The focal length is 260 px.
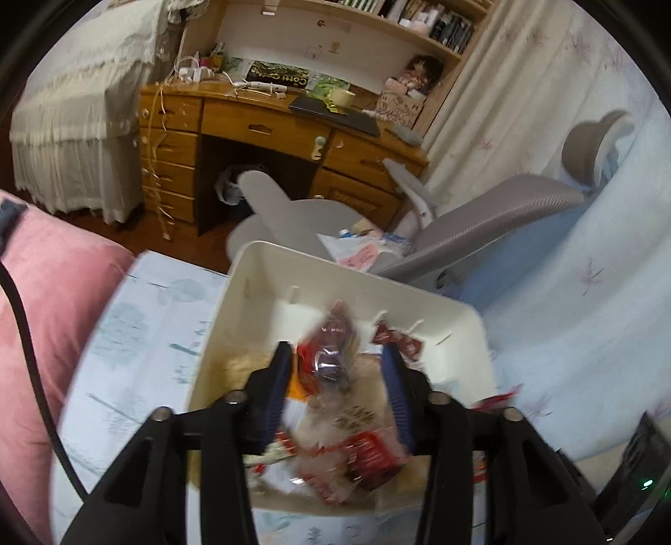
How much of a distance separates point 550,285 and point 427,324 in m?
0.23

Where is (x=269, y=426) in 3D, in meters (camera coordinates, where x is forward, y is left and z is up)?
(0.068, 0.019, -0.043)

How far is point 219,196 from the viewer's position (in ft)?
3.71

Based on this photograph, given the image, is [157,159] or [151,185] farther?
[151,185]

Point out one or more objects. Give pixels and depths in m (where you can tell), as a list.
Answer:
- white rectangular plastic bin (445,319): 0.343 m
- small dark red sachet (399,342)
- wooden desk (260,125): 0.747 m
- pale blue patterned bedsheet (139,336): 0.235 m
- pink cushion (50,319)
- grey office chair (482,217): 0.246 m

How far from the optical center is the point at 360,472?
14.4 cm

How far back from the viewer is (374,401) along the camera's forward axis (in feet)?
0.67

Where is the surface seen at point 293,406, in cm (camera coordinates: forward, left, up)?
(20.5, 3.5, -10.6)

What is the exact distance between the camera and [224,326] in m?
0.23

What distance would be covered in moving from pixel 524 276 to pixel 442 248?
210mm

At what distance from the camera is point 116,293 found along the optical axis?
0.819 ft

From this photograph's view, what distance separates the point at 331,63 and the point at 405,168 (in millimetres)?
744

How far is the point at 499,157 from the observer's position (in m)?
0.54

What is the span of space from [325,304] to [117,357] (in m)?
0.27

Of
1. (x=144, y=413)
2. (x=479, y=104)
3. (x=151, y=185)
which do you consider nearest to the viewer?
(x=144, y=413)

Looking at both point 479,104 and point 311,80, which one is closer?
point 479,104

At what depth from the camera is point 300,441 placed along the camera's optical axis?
0.17 meters

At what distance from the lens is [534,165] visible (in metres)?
0.44
